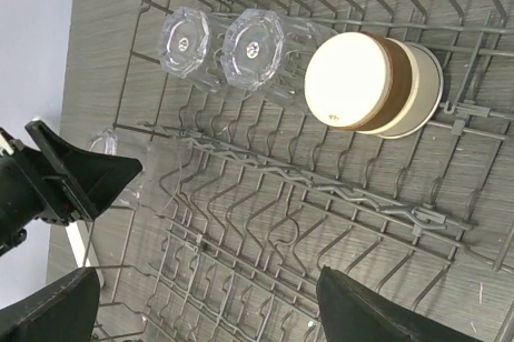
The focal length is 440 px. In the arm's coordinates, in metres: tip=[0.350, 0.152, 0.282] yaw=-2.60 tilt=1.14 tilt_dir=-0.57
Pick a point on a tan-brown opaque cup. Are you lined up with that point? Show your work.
Tan-brown opaque cup: pixel (371, 83)
Spot straight below the gripper: (447, 266)
Error right in the image ≈ -0.014 m
Error up in the image ≈ 0.123 m
Image right, in the arm's axes = (cos(yaw), sin(yaw)) = (cos(-2.60), sin(-2.60)) = (-0.857, -0.516)
Image up, in the arm's axes = (-sin(yaw), cos(yaw)) = (0.516, -0.857)
Move = error right * image right + error up * image up = -0.014 * (-0.857, -0.516) + 0.123 * (0.516, -0.857) = (0.075, -0.098) m
Goal = tip + move = (0.350, 0.152) + (0.075, -0.098) = (0.425, 0.054) m
Distance to move = sqrt(0.075^2 + (-0.098)^2) = 0.123 m
Lined up (within 0.02 m)? 0.123 >= 0.02, so no
